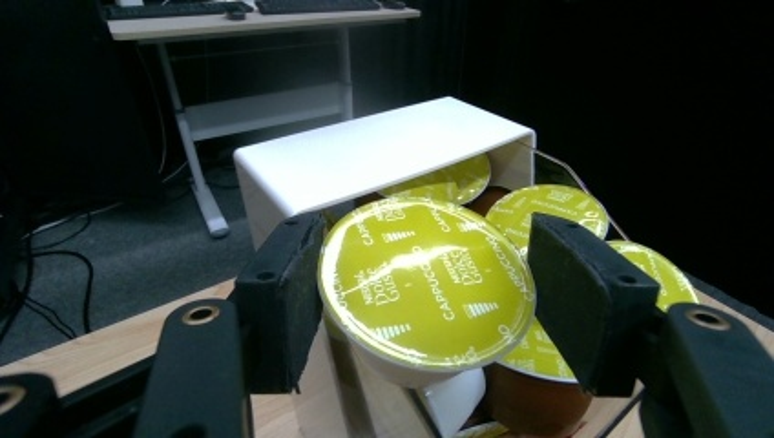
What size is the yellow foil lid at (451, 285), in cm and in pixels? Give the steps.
Physical size ≈ 4.7 cm
Edges: (320, 285), (532, 285)
Size in pixels = 532 − 320 = 212 px
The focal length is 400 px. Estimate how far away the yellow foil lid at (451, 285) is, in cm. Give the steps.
Distance from the camera = focal length × physical size / size in pixels = 400 × 4.7 / 212 = 8.9 cm
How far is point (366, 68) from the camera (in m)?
2.000
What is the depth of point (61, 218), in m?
1.568
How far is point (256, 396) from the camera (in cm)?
34.8
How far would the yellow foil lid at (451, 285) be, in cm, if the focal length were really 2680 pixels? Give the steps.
Distance from the camera = focal length × physical size / size in pixels = 2680 × 4.7 / 212 = 59.4 cm
